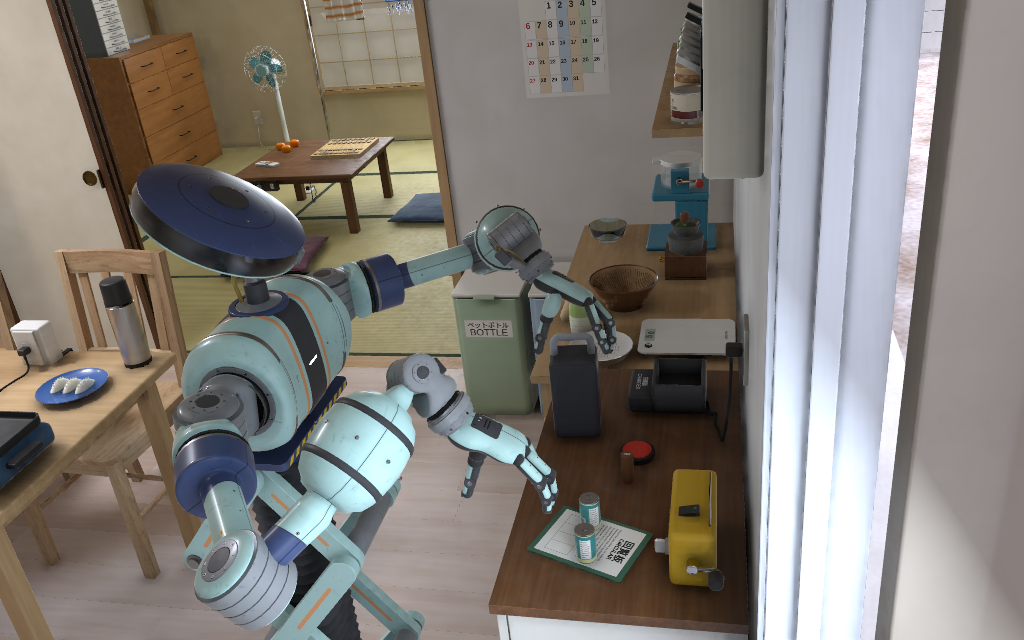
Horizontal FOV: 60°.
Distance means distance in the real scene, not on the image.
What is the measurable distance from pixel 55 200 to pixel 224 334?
294.5cm

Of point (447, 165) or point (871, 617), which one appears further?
point (447, 165)

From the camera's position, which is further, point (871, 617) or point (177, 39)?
point (177, 39)

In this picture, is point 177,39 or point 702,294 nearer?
point 702,294

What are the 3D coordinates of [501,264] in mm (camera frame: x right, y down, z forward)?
(-19, -100, 1601)

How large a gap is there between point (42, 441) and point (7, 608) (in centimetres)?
40.4

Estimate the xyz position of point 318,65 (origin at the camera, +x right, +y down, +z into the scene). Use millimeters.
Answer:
(-1552, -2041, 7145)

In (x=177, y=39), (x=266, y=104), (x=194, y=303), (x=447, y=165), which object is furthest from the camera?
(x=266, y=104)

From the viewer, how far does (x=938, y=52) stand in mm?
8800

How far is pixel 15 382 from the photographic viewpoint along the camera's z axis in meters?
2.540

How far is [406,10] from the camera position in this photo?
650.7 cm

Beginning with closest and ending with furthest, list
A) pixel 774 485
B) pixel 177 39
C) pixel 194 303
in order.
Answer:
pixel 774 485 → pixel 194 303 → pixel 177 39

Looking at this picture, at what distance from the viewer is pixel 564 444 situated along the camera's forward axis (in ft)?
5.636

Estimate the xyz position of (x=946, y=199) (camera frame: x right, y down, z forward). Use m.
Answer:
(0.353, -0.098, 0.723)

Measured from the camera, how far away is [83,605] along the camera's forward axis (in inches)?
107.79

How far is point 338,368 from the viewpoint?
1.631 m

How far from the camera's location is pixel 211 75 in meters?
7.443

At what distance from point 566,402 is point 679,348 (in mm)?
448

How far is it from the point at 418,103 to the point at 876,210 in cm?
670.7

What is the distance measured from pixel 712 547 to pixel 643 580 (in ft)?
0.434

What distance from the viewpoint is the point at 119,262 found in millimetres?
2881

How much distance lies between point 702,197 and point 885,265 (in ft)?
5.669

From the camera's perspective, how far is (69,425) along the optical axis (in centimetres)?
229.2
